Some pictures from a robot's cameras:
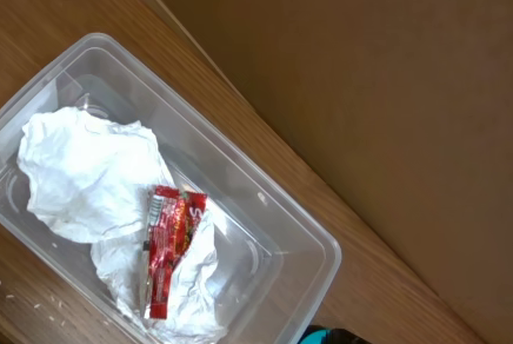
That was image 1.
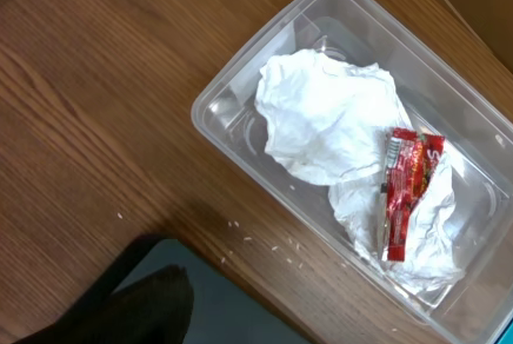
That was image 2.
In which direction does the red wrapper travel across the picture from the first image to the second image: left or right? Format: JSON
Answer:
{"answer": "right"}
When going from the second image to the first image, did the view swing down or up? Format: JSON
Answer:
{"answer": "up"}
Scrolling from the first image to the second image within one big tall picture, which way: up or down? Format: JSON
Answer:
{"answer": "down"}
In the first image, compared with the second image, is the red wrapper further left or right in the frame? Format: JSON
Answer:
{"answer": "left"}
